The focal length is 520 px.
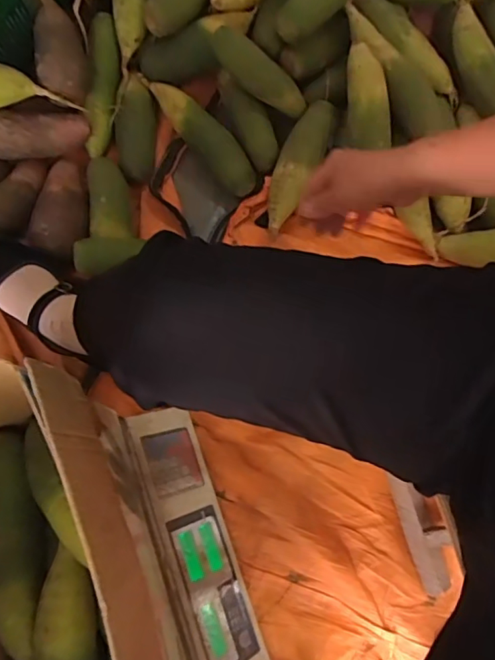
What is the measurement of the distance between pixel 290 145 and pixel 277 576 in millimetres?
579

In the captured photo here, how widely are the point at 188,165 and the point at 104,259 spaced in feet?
0.750

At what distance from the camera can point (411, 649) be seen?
605mm

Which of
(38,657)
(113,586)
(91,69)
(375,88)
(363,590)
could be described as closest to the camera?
(113,586)

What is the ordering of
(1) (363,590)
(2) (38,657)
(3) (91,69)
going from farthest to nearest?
(3) (91,69) → (1) (363,590) → (2) (38,657)

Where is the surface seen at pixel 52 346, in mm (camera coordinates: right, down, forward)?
(-242, 21, 650)

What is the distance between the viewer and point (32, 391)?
335mm

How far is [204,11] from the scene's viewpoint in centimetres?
76.2

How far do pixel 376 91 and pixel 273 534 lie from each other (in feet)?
1.946

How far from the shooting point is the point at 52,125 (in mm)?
733

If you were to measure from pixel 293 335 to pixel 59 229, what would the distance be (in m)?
0.467

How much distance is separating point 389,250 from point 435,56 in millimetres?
290

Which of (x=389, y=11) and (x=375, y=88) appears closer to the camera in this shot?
(x=375, y=88)

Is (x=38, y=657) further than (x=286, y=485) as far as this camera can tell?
No

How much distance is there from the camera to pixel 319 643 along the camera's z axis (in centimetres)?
62.4

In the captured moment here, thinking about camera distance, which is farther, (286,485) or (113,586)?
(286,485)

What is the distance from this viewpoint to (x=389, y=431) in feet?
1.207

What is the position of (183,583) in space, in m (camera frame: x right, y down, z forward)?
(-0.072, 0.287, 0.574)

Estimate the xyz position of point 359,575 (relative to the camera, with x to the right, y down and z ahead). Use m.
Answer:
(0.139, 0.306, 0.627)

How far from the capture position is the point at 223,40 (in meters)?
0.720

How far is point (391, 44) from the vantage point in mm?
748

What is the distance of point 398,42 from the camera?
755 millimetres

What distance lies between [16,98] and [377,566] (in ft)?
2.526
